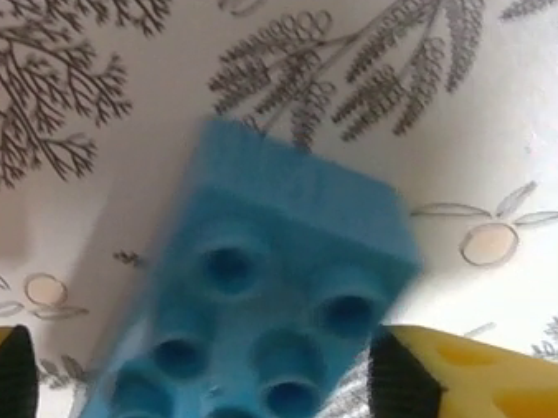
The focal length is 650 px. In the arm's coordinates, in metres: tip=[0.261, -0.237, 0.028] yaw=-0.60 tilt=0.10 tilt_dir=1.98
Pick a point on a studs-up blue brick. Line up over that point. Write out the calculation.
Studs-up blue brick: at (283, 256)
Going straight down, the gripper lands at: (204, 357)
Error right in the image ≈ 0.010 m
Error up in the image ≈ 0.020 m
Image right, in the arm's axes = (cos(yaw), sin(yaw)) = (cos(-0.60), sin(-0.60)) = (0.825, -0.565)
Image up, in the arm's axes = (-sin(yaw), cos(yaw)) = (0.565, 0.825)
Move = error right × image right + error up × image up = 0.010 × (0.825, -0.565) + 0.020 × (0.565, 0.825) = (0.020, 0.011) m
New position = tip + move = (0.261, -0.237) + (0.020, 0.011) = (0.281, -0.226) m
Distance to move = √(0.020² + 0.011²) = 0.023 m
Lined up already (within 0.02 m)? 0.023 ≥ 0.02, so no
